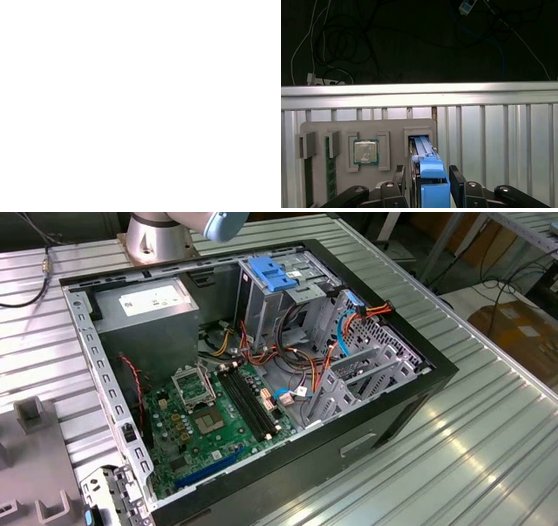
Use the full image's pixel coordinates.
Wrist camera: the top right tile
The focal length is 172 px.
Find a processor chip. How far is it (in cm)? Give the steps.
Location: (366, 152)
Edges: (354, 152), (378, 152)
Size in the image = 378 - 354 = 24 px
Physical size ≈ 3.5 cm
Depth = focal length × physical size / size in the image = 172 × 3.5 / 24 = 25.1 cm
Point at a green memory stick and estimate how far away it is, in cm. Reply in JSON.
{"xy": [330, 169], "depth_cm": 24.3}
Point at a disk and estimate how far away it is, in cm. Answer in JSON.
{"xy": [433, 190], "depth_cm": 11.7}
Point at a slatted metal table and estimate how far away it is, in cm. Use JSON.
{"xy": [497, 130], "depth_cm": 28.3}
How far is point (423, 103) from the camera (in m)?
0.276
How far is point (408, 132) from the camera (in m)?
0.239
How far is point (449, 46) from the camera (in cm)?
111.5
